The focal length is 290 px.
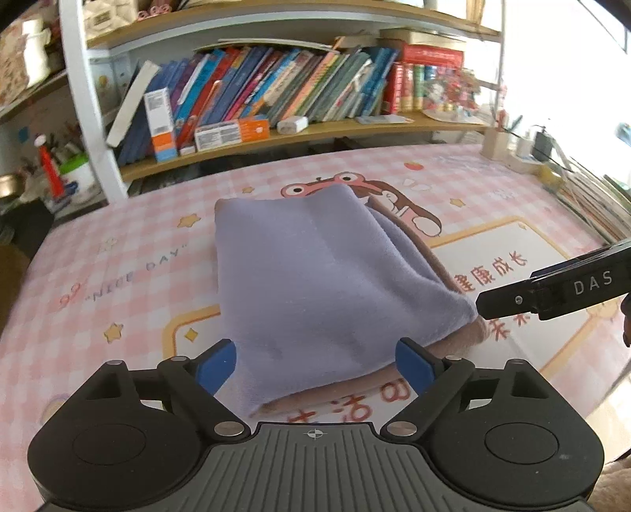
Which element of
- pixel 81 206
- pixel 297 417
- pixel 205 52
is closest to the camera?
pixel 297 417

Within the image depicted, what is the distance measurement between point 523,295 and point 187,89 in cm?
60.6

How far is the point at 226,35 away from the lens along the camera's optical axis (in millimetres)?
518

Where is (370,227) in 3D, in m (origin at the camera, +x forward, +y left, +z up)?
(0.258, -0.048, 0.039)

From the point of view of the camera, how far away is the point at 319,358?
7.55 inches

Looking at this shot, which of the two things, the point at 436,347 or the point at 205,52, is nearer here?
the point at 436,347

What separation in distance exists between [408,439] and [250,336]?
0.16 metres

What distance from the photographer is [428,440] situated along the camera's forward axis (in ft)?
0.18

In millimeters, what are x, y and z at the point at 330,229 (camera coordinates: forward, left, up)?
(265, -12, 38)

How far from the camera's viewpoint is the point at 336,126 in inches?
22.59

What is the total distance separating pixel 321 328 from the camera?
198 mm

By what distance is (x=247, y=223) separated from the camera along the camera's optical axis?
0.28 metres

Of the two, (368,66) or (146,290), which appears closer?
(146,290)

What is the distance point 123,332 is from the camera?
249mm

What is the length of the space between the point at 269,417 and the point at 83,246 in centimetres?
41.1

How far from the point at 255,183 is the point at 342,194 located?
21.7 centimetres

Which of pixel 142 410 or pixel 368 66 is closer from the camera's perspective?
pixel 142 410

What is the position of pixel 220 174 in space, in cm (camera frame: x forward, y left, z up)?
(50.2, 17.7, 17.8)

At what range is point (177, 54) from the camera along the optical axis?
519mm

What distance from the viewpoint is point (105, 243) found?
0.36 metres

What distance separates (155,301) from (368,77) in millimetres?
611

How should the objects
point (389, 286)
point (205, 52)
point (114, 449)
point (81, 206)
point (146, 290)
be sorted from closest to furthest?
point (114, 449) → point (389, 286) → point (146, 290) → point (205, 52) → point (81, 206)

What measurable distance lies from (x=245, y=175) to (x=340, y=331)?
384 mm
